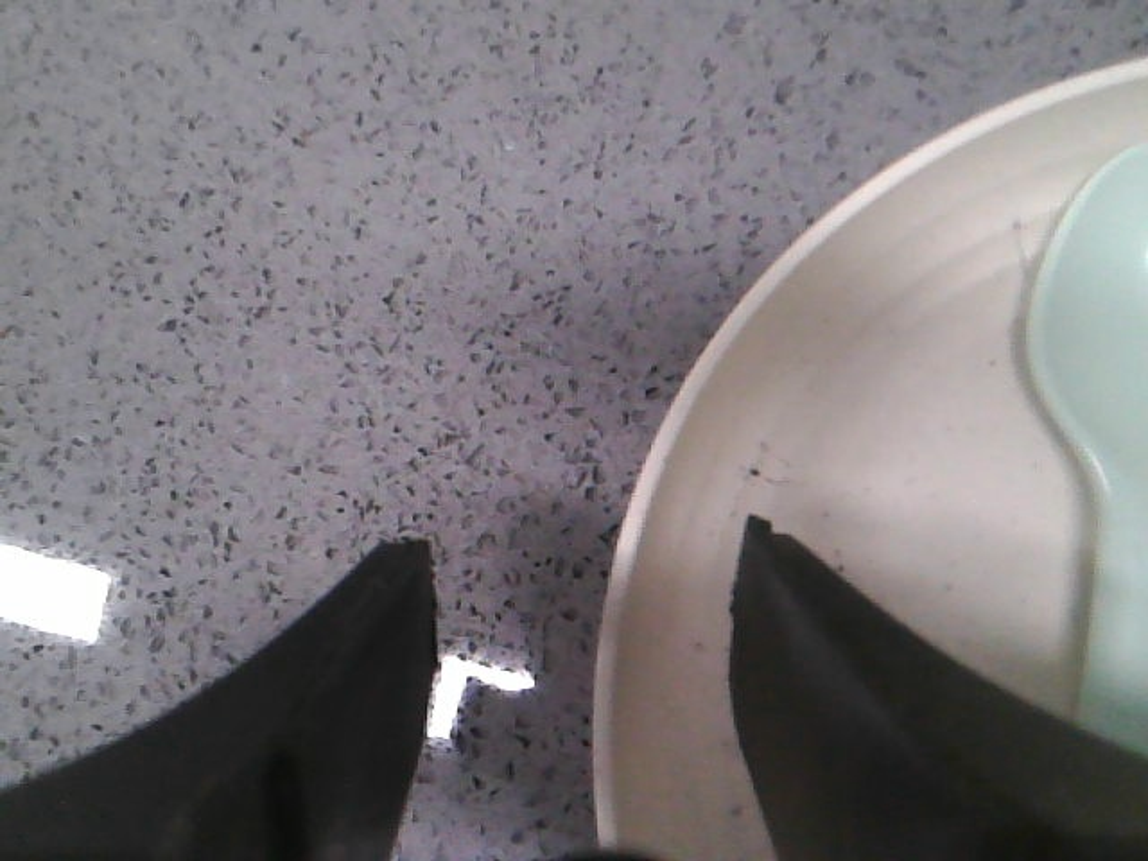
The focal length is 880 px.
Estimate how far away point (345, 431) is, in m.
0.174
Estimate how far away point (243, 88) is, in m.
0.196
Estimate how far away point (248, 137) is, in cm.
19.2
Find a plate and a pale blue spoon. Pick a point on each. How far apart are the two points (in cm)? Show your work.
Plate: at (858, 411), depth ≈ 15.5 cm
Pale blue spoon: at (1089, 295), depth ≈ 14.7 cm
Gap in the image plane ≈ 4.0 cm
Depth gap = 15.5 − 14.7 = 0.8 cm
Distance = √(gap in the image plane² + depth gap²) = √(4.0² + 0.8²) = 4.1 cm
